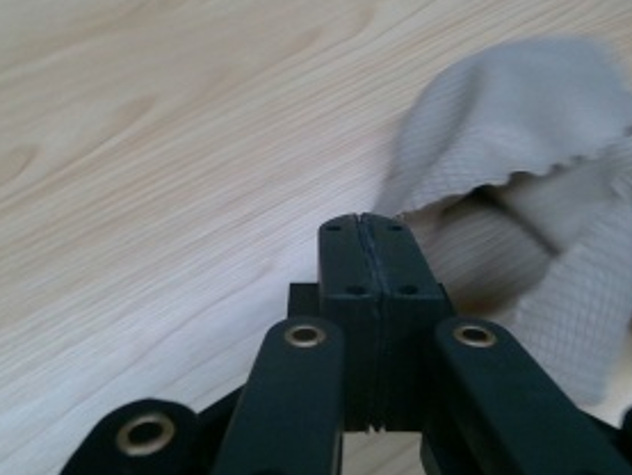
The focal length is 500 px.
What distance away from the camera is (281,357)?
0.228 ft

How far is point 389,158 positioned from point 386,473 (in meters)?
0.113

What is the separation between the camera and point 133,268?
0.164 meters

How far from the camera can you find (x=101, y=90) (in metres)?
0.207

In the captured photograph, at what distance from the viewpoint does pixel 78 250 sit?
0.166m

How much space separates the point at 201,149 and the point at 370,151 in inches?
2.61

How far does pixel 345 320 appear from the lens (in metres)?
0.083

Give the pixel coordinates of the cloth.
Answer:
(535, 183)

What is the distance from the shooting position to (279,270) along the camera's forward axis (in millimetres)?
166

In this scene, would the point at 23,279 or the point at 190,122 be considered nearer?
the point at 23,279

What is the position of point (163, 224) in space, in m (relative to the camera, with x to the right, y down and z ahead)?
(-0.054, -0.004, 0.173)

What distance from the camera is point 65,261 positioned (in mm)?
164

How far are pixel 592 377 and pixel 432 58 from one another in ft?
0.524

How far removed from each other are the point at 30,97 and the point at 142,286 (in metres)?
0.106

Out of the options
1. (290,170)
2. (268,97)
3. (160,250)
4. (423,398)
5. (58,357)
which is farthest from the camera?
(268,97)

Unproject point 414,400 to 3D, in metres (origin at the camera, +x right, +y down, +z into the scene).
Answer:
(0.016, 0.027, 0.083)

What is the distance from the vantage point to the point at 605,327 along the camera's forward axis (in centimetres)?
11.9

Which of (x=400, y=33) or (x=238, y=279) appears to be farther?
(x=400, y=33)
